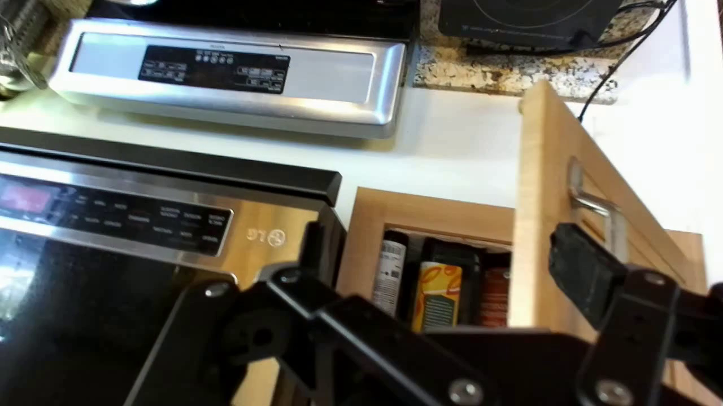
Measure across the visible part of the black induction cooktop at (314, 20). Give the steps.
Physical size ≈ 60.9 cm
Opposite edges: (141, 20), (417, 20)
Size in pixels = 417 − 141 = 276 px
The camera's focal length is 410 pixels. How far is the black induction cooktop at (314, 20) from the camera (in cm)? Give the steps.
Depth = focal length × physical size ÷ size in pixels = 410 × 60.9 ÷ 276 = 90.5 cm
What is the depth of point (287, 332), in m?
0.117
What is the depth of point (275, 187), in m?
0.440
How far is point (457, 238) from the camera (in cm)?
49.2
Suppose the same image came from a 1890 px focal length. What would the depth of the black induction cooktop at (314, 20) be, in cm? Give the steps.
Depth = focal length × physical size ÷ size in pixels = 1890 × 60.9 ÷ 276 = 417.0 cm
